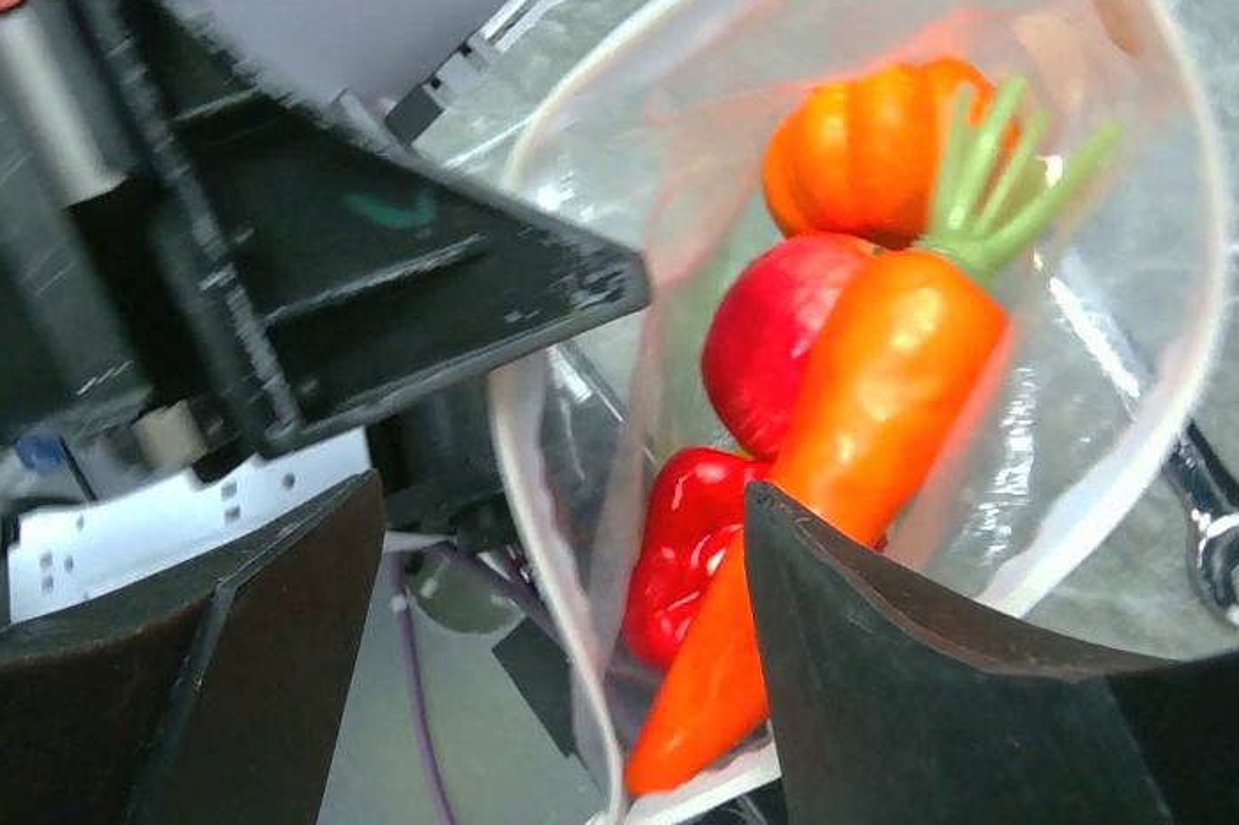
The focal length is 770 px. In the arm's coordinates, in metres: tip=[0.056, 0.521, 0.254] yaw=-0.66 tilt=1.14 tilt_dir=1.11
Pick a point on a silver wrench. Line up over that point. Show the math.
Silver wrench: at (1238, 534)
Going straight down, the gripper lands at: (774, 544)
Offset right in the picture ≈ 0.180 m
Offset up in the picture ≈ 0.002 m
Picture right, in the arm's axes = (cos(yaw), sin(yaw)) = (cos(-0.66), sin(-0.66)) = (0.790, -0.613)
Picture up, in the arm's axes = (-sin(yaw), cos(yaw)) = (0.613, 0.790)
Move = offset right × picture right + offset up × picture up = 0.180 × (0.790, -0.613) + 0.002 × (0.613, 0.790) = (0.143, -0.109) m
Goal = tip + move = (0.056, 0.521) + (0.143, -0.109) = (0.199, 0.412) m
Length of the move = √(0.143² + (-0.109)²) = 0.180 m
Lined up to begin with (within 0.02 m)? 0.180 ≥ 0.02, so no
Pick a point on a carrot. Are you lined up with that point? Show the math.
Carrot: at (914, 329)
Going straight down, the gripper lands at: (774, 544)
Offset right in the picture ≈ 0.067 m
Offset up in the picture ≈ 0.042 m
Picture right, in the arm's axes = (cos(yaw), sin(yaw)) = (cos(-0.66), sin(-0.66)) = (0.790, -0.613)
Picture up, in the arm's axes = (-sin(yaw), cos(yaw)) = (0.613, 0.790)
Move = offset right × picture right + offset up × picture up = 0.067 × (0.790, -0.613) + 0.042 × (0.613, 0.790) = (0.079, -0.008) m
Goal = tip + move = (0.056, 0.521) + (0.079, -0.008) = (0.135, 0.513) m
Length of the move = √(0.079² + (-0.008)²) = 0.079 m
Lined up (within 0.02 m)? 0.079 ≥ 0.02, so no
